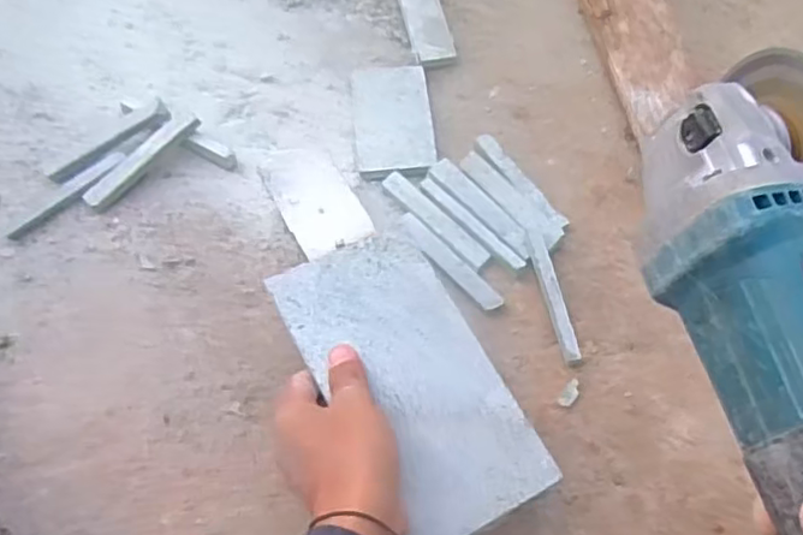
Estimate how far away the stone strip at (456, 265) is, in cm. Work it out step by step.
Edge pixels: (401, 216), (499, 308)
Actual size ~ 9.7 cm
Size in the image = sqrt((499 - 401)**2 + (308 - 216)**2) = 134 px
Focal length ~ 770 px
Depth = focal length * actual size / size in the image = 770 * 9.7 / 134 = 55.7 cm
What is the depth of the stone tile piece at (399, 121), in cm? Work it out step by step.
Edge pixels: (384, 67), (384, 177)
Actual size ~ 8.5 cm
Size in the image = 177 - 67 = 110 px
Depth = focal length * actual size / size in the image = 770 * 8.5 / 110 = 59.5 cm
